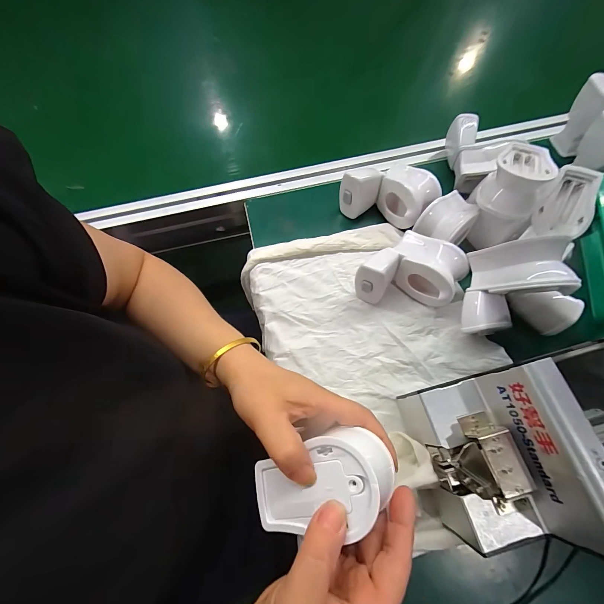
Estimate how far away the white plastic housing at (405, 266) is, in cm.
36.5
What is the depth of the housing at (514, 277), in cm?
32.3
